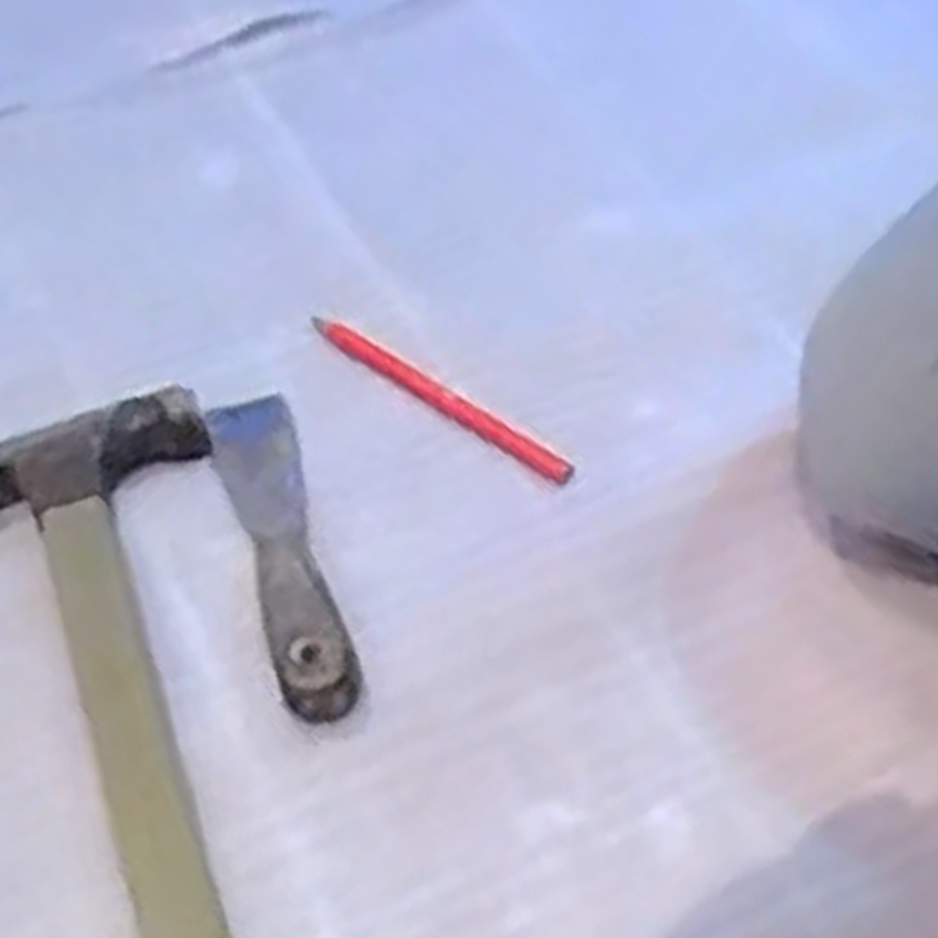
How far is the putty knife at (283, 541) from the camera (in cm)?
65.6
